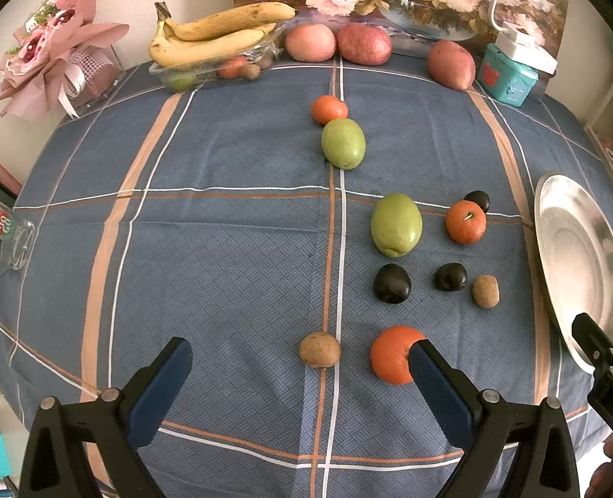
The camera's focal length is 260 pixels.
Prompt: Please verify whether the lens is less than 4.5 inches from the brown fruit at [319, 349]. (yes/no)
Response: no

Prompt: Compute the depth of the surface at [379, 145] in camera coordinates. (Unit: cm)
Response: About 24.1 centimeters.

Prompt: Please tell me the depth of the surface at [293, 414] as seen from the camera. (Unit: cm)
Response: 15.6 centimeters or so.

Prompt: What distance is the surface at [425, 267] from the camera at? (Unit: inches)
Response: 7.6 inches from the camera.

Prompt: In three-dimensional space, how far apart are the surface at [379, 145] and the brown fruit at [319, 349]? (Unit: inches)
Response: Around 7.9 inches.

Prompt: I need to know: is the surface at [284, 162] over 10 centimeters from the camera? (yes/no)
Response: yes

